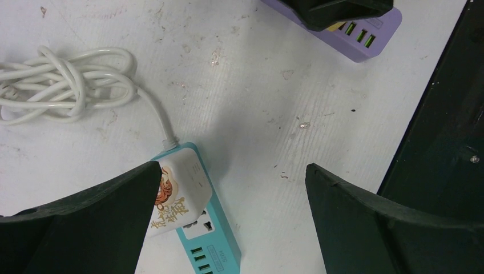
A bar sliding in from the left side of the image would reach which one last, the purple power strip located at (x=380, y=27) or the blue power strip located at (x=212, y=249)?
The purple power strip.
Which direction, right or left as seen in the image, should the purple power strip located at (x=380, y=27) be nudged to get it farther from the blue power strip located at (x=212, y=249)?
Right.
